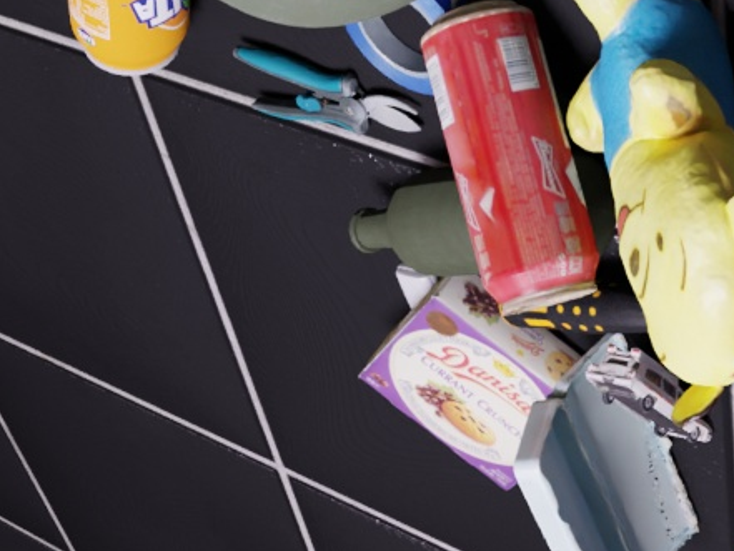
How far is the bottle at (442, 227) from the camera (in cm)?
97.7
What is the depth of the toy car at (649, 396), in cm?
100.9
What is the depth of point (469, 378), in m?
1.084
